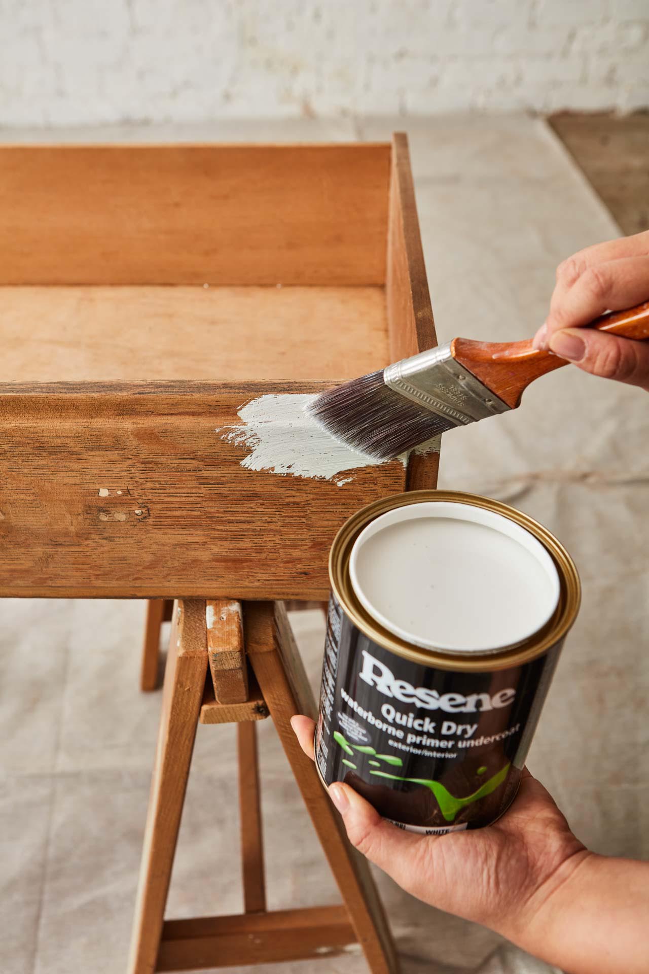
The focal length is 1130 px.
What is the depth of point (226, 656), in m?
0.662
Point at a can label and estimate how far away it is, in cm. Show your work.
Pixel: (424, 730)
Edge pixels: (321, 697), (524, 762)
Apparent size = √((524 - 321)² + (762 - 697)²) = 213 px
Physical size ≈ 9.6 cm
Distance from the camera = focal length · physical size / apparent size = 1130 · 9.6 / 213 = 50.9 cm
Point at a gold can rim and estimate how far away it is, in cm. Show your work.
Pixel: (440, 656)
Edge pixels: (329, 558), (576, 615)
Apparent size = √((576 - 329)² + (615 - 558)²) = 253 px
Physical size ≈ 11.1 cm
Distance from the camera = focal length · physical size / apparent size = 1130 · 11.1 / 253 = 49.6 cm
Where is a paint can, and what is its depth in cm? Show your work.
Pixel: (440, 655)
Edge pixels: (410, 827), (466, 494)
Apparent size = √((466 - 410)² + (827 - 494)²) = 338 px
Physical size ≈ 15.2 cm
Distance from the camera = focal length · physical size / apparent size = 1130 · 15.2 / 338 = 50.8 cm
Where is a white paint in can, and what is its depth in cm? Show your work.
Pixel: (455, 578)
Edge pixels: (351, 556), (557, 597)
Apparent size = √((557 - 351)² + (597 - 556)²) = 210 px
Physical size ≈ 9.5 cm
Distance from the camera = focal length · physical size / apparent size = 1130 · 9.5 / 210 = 51.1 cm
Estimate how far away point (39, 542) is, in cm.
65.4
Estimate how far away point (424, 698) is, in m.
0.483
